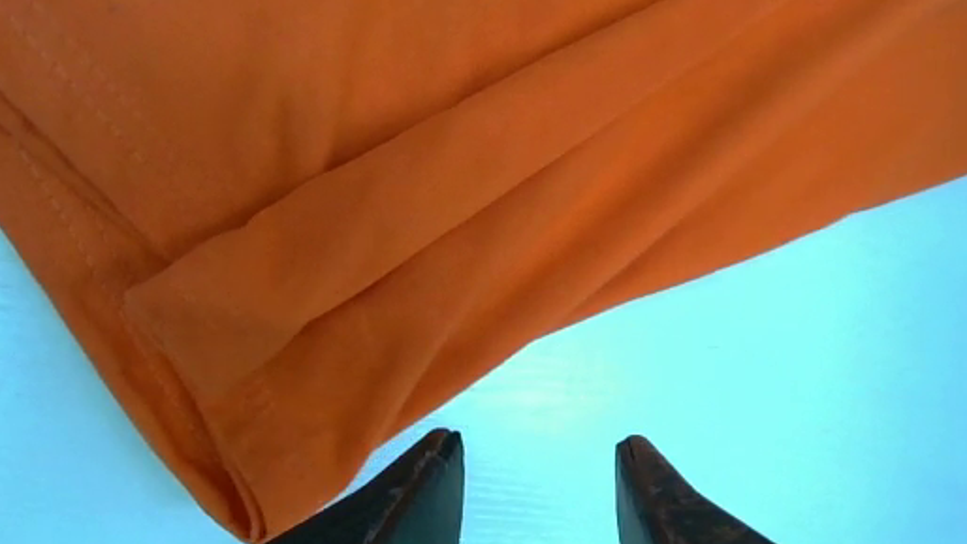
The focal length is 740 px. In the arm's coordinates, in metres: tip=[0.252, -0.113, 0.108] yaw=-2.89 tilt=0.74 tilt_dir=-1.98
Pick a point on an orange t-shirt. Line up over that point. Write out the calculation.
Orange t-shirt: at (311, 153)
Where the gripper would land: (415, 340)
Gap right in the image ~ -0.022 m
Gap up in the image ~ 0.053 m
Image right, in the arm's axes = (cos(yaw), sin(yaw)) = (cos(-2.89), sin(-2.89)) = (-0.969, -0.249)
Image up, in the arm's axes = (-sin(yaw), cos(yaw)) = (0.249, -0.969)
Move = gap right * image right + gap up * image up = -0.022 * (-0.969, -0.249) + 0.053 * (0.249, -0.969) = (0.035, -0.046) m
Target = tip + move = (0.252, -0.113) + (0.035, -0.046) = (0.287, -0.159) m
Length of the move = sqrt(0.035**2 + (-0.046)**2) = 0.058 m
Already lined up (within 0.02 m)? 0.058 >= 0.02, so no
